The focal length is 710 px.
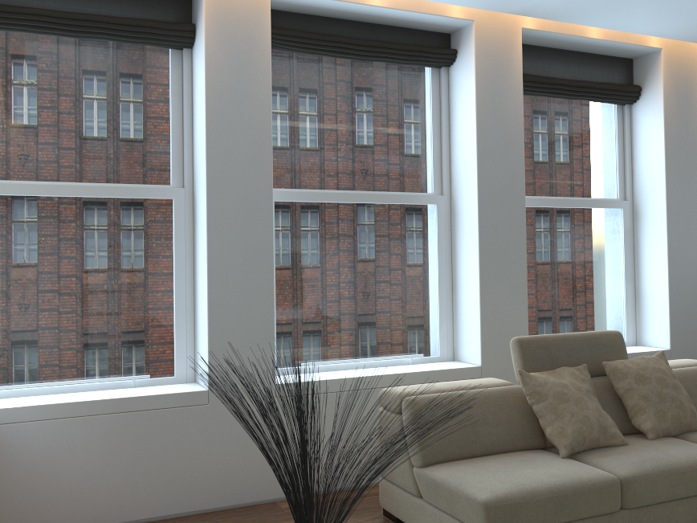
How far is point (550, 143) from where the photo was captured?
18.1ft

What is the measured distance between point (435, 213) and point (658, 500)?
7.69 ft

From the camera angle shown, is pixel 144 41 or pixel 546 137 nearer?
pixel 144 41

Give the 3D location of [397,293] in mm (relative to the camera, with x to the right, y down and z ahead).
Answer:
(339, 220, 4905)

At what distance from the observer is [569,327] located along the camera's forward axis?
553 cm

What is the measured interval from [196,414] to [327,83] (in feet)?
7.51

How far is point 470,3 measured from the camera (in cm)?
446

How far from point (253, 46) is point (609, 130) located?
315 cm

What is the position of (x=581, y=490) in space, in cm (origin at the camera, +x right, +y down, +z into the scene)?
(104, 102, 323)

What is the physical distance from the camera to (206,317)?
13.2 ft

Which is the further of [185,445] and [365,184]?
[365,184]

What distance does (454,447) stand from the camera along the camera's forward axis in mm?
3574

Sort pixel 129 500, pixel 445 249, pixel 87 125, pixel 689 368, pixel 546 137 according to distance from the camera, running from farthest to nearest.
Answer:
1. pixel 546 137
2. pixel 445 249
3. pixel 689 368
4. pixel 87 125
5. pixel 129 500

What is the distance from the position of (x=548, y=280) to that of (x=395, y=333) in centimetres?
137

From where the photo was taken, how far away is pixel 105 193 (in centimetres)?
410

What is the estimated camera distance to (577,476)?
331 cm

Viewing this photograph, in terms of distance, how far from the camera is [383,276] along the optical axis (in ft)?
15.9

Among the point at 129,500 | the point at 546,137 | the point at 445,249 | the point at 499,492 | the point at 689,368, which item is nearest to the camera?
the point at 499,492

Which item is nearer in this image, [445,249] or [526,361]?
[526,361]

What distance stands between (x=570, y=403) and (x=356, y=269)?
1655mm

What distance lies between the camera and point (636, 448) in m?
3.73

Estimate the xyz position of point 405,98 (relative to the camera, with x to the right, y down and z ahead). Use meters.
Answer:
(0.40, -1.15, 4.99)

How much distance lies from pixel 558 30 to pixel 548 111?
65 cm
